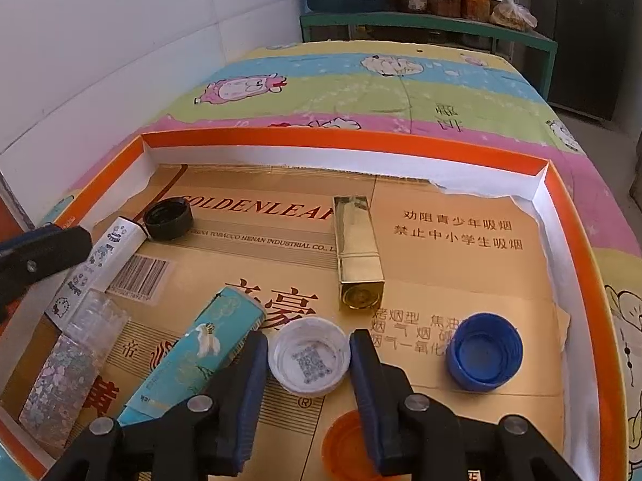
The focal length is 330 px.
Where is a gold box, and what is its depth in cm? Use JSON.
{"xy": [356, 269], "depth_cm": 12.9}
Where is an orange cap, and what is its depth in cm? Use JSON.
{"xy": [350, 455], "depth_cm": 9.6}
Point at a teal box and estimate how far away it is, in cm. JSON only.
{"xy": [201, 352], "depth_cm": 12.1}
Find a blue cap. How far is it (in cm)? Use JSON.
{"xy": [485, 352], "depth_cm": 11.6}
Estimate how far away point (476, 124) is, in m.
0.26
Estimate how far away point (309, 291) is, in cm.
14.8
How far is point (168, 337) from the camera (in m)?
0.14
